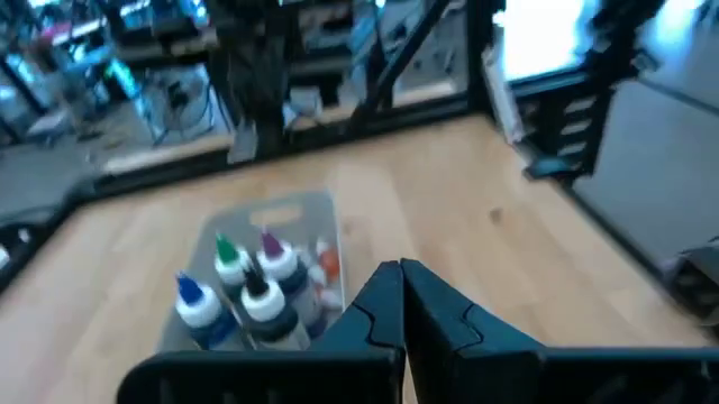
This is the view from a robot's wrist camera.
[request] Could you estimate how far pixel 372,302 is from the camera?
A: 7.7 centimeters B: 13.6 centimeters C: 24.2 centimeters
[reply] A
[request] Could you estimate how far pixel 190,104 is from the camera?
A: 306.4 centimeters B: 151.0 centimeters C: 74.4 centimeters D: 622.0 centimeters
[reply] A
[request] Could you estimate how far pixel 270,242 is from the camera?
A: 58.5 centimeters B: 13.5 centimeters C: 6.5 centimeters D: 28.1 centimeters
[reply] D
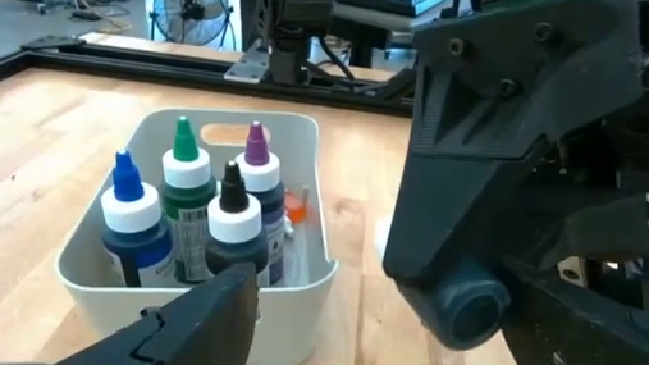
[request] Could you estimate how far pixel 563,286 is from the camera?
A: 14.1 centimeters B: 8.4 centimeters
[reply] B
[request] Could you estimate how far pixel 220,80 is from the camera?
A: 57.1 centimeters B: 86.0 centimeters C: 129.7 centimeters
[reply] A
[request] Could you estimate how far pixel 181,105 is from the camera?
A: 154.8 centimeters B: 91.2 centimeters C: 53.7 centimeters
[reply] C
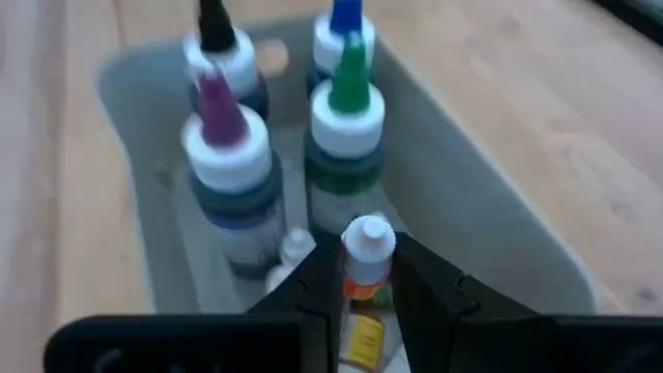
[request] Could you estimate how far pixel 112,170 is from the camera?
A: 21.7 centimeters B: 8.0 centimeters C: 4.9 centimeters D: 13.2 centimeters
[reply] A
[request] Could you estimate how far pixel 29,91 is from the camera?
A: 13.1 centimeters B: 25.2 centimeters
[reply] B
[request] Could you estimate how far pixel 175,69 is from the camera?
A: 40.7 centimeters B: 11.4 centimeters C: 17.4 centimeters D: 26.7 centimeters
[reply] C
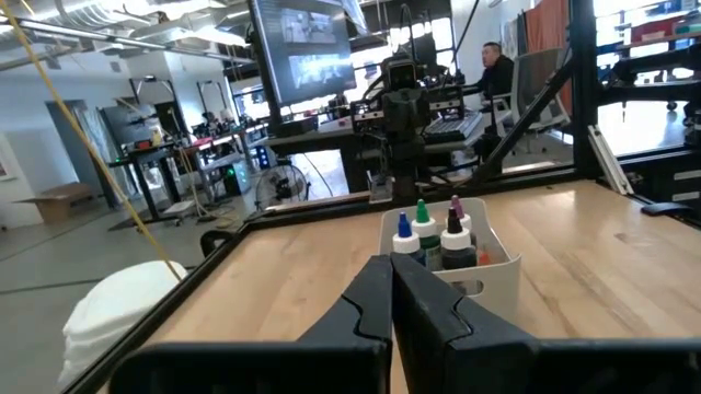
[request] Could you estimate how far pixel 23,113 is from the camera?
A: 75.3 centimeters B: 464.2 centimeters C: 138.1 centimeters D: 253.2 centimeters
[reply] B
[request] Could you estimate how far pixel 363,227 is from the camera?
A: 70.1 centimeters B: 220.9 centimeters C: 39.4 centimeters D: 124.4 centimeters
[reply] A
[request] Could you estimate how far pixel 599,164 is from the camera?
A: 37.8 centimeters B: 67.9 centimeters
[reply] B
